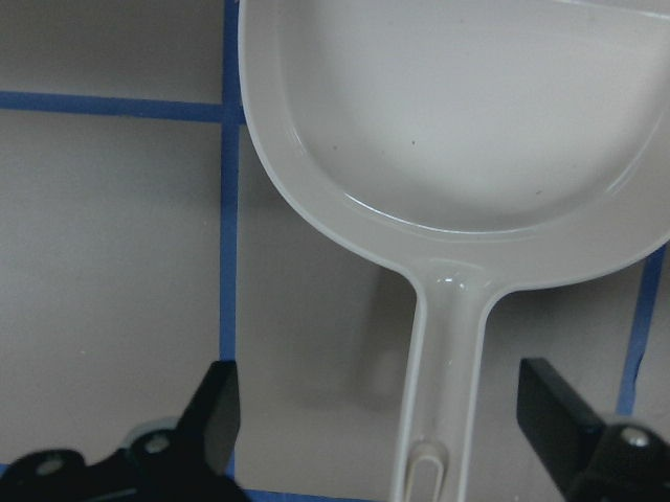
### Which is farther away in this picture, the surface at (593, 115) or the surface at (207, 470)?
surface at (593, 115)

### Tell me the distance from the viewpoint to the surface at (176, 60). In millimetres, please.
264

### Report the point-to-point distance between the surface at (207, 470) and the surface at (444, 191). In millimetres, please.
206

### From this vantage point, how far off is the surface at (160, 327) in millimetres?
297

### Please report the distance between the lens and the surface at (247, 21). In millimetres, please.
247

